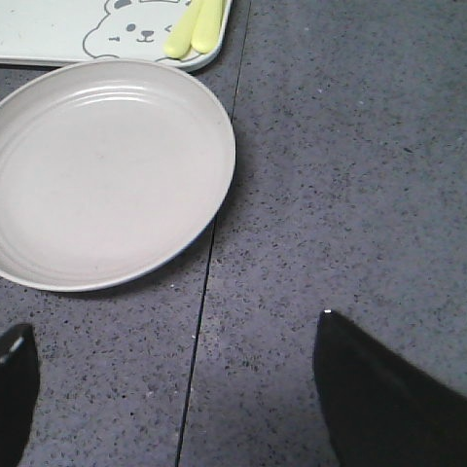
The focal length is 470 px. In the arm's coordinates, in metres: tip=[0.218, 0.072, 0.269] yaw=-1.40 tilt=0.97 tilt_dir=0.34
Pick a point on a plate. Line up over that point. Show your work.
Plate: pixel (91, 175)
Spot straight below the gripper: (255, 449)
Error right in the image ≈ -0.094 m
Error up in the image ≈ 0.185 m
Image right, in the arm's axes = (cos(yaw), sin(yaw)) = (cos(-1.40), sin(-1.40)) = (0.170, -0.985)
Image up, in the arm's axes = (-sin(yaw), cos(yaw)) = (0.985, 0.170)
Move = error right × image right + error up × image up = -0.094 × (0.170, -0.985) + 0.185 × (0.985, 0.170) = (0.166, 0.124) m
Target = tip + move = (0.218, 0.072) + (0.166, 0.124) = (0.384, 0.196) m
Distance to move = √(0.166² + 0.124²) = 0.207 m
Lined up before the move (within 0.02 m)? 0.207 ≥ 0.02, so no
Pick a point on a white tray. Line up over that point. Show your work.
White tray: pixel (54, 33)
Spot straight below the gripper: (255, 449)
Error right in the image ≈ -0.139 m
Error up in the image ≈ 0.354 m
Image right, in the arm's axes = (cos(yaw), sin(yaw)) = (cos(-1.40), sin(-1.40)) = (0.170, -0.985)
Image up, in the arm's axes = (-sin(yaw), cos(yaw)) = (0.985, 0.170)
Move = error right × image right + error up × image up = -0.139 × (0.170, -0.985) + 0.354 × (0.985, 0.170) = (0.325, 0.197) m
Target = tip + move = (0.218, 0.072) + (0.325, 0.197) = (0.543, 0.269) m
Distance to move = √(0.325² + 0.197²) = 0.380 m
Lined up before the move (within 0.02 m)? 0.380 ≥ 0.02, so no
